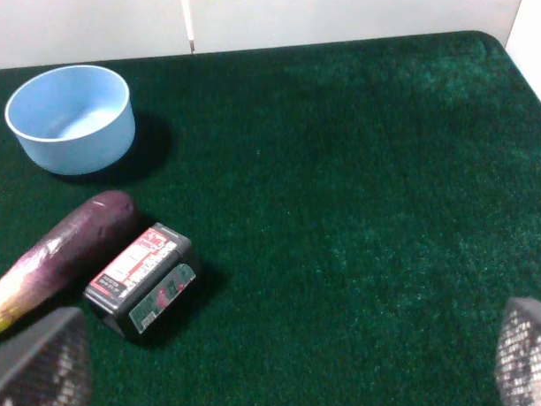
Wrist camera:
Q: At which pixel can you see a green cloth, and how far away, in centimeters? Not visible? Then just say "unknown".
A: (x=372, y=213), 47.9 cm
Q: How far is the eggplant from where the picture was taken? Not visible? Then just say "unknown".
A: 41.8 cm
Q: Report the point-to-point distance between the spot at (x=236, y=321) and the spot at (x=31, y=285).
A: 15.7 cm
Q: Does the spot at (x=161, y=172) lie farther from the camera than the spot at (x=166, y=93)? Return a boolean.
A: false
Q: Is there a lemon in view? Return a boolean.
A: false
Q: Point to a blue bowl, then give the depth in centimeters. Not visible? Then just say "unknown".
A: (x=70, y=119), 57.1 cm
